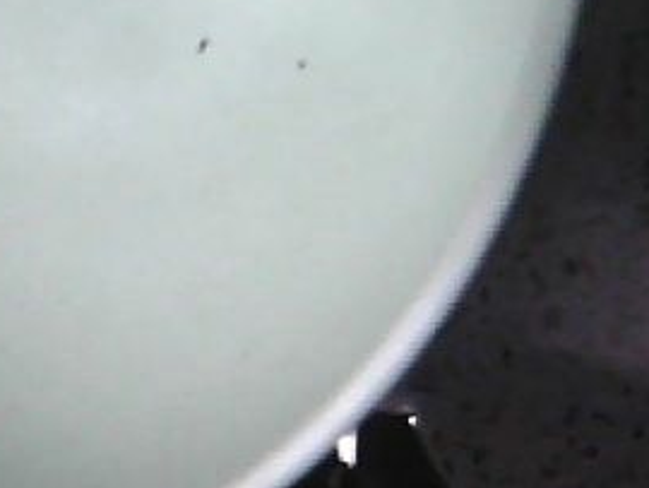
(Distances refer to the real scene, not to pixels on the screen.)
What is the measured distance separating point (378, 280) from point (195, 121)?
0.154ft

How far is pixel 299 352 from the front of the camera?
0.125m

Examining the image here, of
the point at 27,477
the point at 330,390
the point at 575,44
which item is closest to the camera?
the point at 330,390

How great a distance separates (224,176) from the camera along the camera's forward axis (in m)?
0.150

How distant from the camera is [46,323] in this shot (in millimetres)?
146

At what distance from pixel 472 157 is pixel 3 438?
65mm

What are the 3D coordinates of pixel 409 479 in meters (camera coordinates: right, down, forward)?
(0.007, 0.020, 0.099)

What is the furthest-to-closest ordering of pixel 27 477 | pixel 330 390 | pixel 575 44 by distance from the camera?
pixel 575 44 → pixel 27 477 → pixel 330 390

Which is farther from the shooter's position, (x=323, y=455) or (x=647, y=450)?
(x=647, y=450)

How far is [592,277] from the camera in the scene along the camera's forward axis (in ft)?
0.475

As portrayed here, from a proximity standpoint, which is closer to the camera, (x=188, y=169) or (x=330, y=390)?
(x=330, y=390)

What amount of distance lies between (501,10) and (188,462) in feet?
0.171

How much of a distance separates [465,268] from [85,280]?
0.071m

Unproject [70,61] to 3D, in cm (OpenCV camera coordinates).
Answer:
(-3.4, -2.4, 15.8)

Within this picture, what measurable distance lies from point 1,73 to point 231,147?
34 millimetres

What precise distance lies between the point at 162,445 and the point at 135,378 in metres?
0.015

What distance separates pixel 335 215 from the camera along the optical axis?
138 millimetres

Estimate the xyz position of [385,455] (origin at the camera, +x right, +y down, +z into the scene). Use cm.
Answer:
(0.5, 1.9, 10.5)

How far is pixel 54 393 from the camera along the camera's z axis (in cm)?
13.7

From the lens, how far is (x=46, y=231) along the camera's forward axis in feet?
0.504

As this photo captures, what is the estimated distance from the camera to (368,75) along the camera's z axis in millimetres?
143

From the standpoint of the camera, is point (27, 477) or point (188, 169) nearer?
point (27, 477)

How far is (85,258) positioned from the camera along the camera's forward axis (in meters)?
0.151
